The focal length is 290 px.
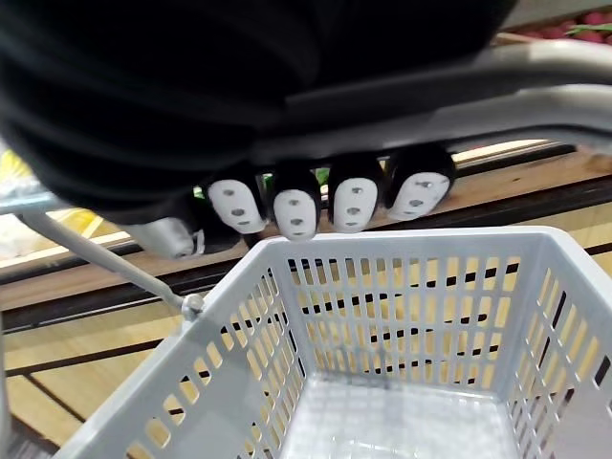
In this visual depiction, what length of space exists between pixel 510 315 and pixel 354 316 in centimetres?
14.8

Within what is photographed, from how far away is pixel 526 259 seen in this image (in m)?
0.238

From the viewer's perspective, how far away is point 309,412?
341 millimetres

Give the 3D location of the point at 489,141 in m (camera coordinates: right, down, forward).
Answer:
(0.044, -0.023, 0.067)

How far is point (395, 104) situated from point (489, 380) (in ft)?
1.231

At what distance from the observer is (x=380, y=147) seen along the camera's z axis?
71 mm

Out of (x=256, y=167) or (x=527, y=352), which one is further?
(x=527, y=352)

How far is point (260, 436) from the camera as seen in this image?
27.6 cm

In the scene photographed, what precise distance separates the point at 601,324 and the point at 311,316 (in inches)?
9.41

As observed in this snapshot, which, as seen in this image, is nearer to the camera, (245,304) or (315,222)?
(315,222)

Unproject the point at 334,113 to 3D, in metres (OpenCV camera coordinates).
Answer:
(0.008, -0.028, 0.064)

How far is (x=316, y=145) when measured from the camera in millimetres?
70

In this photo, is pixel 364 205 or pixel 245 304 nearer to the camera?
pixel 364 205

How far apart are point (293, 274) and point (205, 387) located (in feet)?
0.480

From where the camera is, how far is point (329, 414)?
33.5 centimetres

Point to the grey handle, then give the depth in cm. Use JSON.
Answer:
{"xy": [558, 97], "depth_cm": 5.6}

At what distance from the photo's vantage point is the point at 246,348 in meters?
0.261

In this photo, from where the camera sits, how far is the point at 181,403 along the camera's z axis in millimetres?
191
